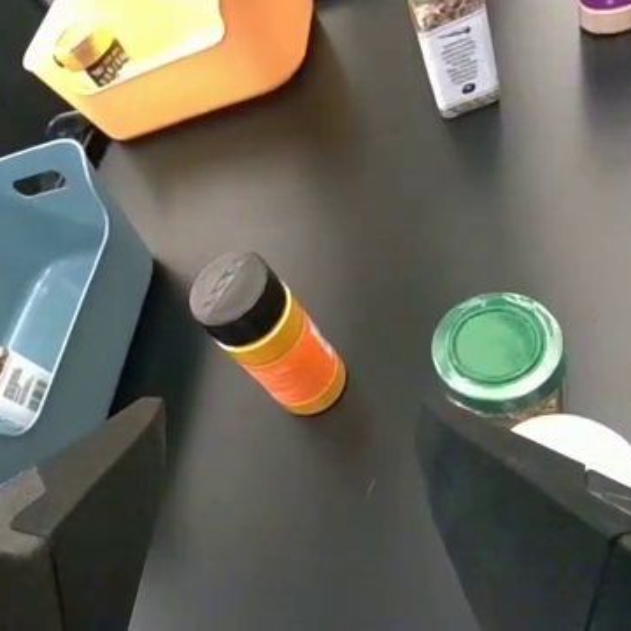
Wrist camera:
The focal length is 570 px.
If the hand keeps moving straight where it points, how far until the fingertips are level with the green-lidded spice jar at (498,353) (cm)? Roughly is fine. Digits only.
9
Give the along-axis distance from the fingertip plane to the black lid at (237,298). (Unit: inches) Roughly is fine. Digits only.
6
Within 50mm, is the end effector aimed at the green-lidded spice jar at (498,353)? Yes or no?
no
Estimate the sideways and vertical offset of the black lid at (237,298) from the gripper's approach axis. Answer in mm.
12 left / 28 down
